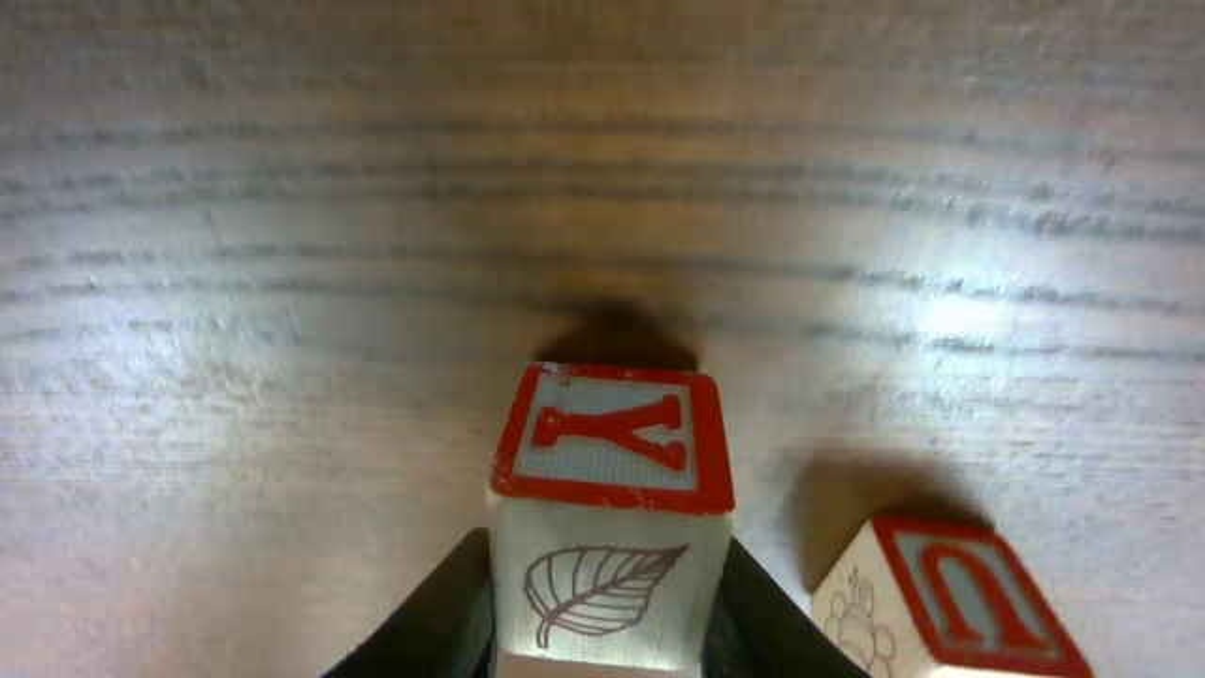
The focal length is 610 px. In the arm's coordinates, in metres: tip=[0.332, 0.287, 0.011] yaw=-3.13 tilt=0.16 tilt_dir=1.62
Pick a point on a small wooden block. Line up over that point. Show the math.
Small wooden block: pixel (607, 509)
Where the gripper would land: (595, 561)
Offset right in the picture ≈ 0.001 m
Offset up in the picture ≈ 0.025 m
Picture right, in the arm's axes = (cos(yaw), sin(yaw)) = (cos(-3.13), sin(-3.13)) = (-1.000, -0.012)
Picture up, in the arm's axes = (-sin(yaw), cos(yaw)) = (0.012, -1.000)
Move = offset right × picture right + offset up × picture up = 0.001 × (-1.000, -0.012) + 0.025 × (0.012, -1.000) = (-0.001, -0.025) m
Goal = tip + move = (0.332, 0.287) + (-0.001, -0.025) = (0.331, 0.262) m
Distance to move = √((-0.001)² + (-0.025)²) = 0.025 m
Lined up to begin with (within 0.02 m)? 0.025 ≥ 0.02, so no
